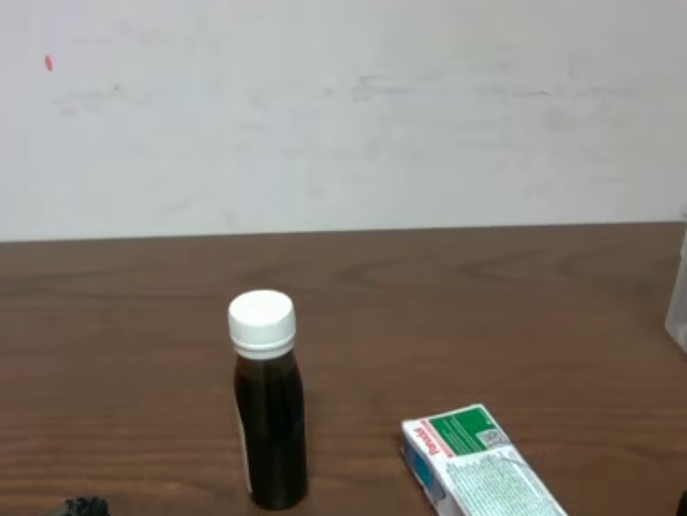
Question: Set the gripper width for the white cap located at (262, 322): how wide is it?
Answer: about 2.8 cm

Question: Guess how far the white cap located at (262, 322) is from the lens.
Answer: about 25.5 cm

